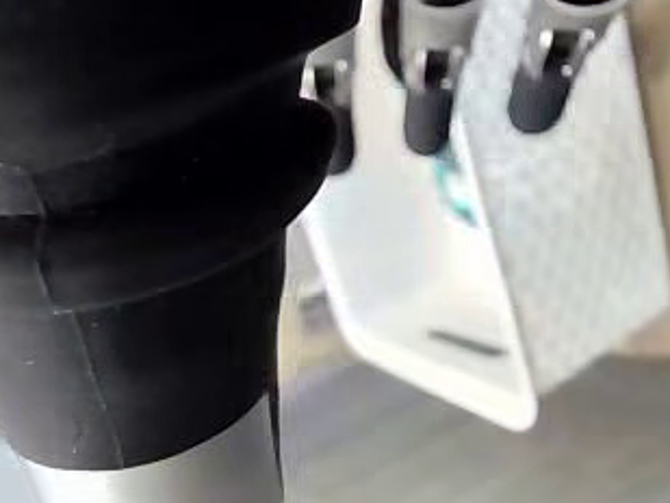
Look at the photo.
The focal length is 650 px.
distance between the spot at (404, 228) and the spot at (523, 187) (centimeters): 24.1
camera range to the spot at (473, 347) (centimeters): 53.8
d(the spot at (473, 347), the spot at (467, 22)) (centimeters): 41.6
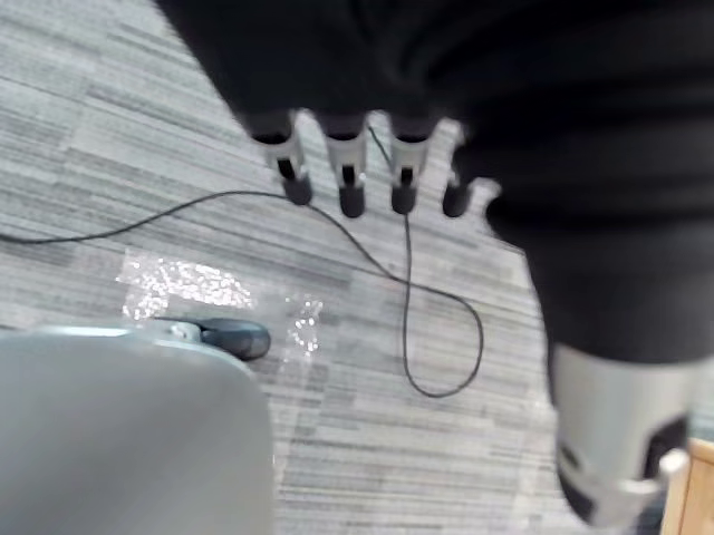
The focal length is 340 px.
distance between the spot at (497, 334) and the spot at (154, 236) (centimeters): 64.6
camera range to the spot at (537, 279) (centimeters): 7.3
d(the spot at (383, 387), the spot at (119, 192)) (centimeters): 52.6
